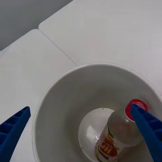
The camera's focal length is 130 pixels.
The estimated depth of the surface at column 43, row 109 from the camera is 10 inches.
Of the plastic bottle at column 116, row 134 and the surface at column 144, row 68, the one with the larger depth is the surface at column 144, row 68.
Given the surface at column 30, row 37 and the surface at column 55, row 114, the farther one from the lens is the surface at column 30, row 37.
The distance from the camera to the surface at column 50, row 30 comes out to 25 inches.
From the lens, the surface at column 45, row 14 is about 36 inches away.
Taking depth into account, the surface at column 40, row 60 and the plastic bottle at column 116, row 134 are 18 inches apart.
The direct distance between the surface at column 45, row 14 and the surface at column 144, row 68 works out to 31 inches.
The camera is separated from the surface at column 40, row 60 by 22 inches.
